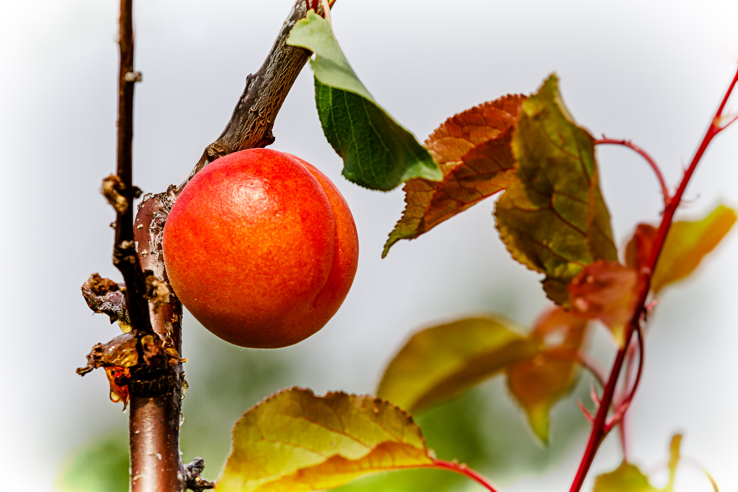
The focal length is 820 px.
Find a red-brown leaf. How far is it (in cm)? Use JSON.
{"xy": [462, 166], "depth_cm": 19.0}
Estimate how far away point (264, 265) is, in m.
0.223
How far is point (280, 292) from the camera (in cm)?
22.7
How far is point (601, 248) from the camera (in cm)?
16.0
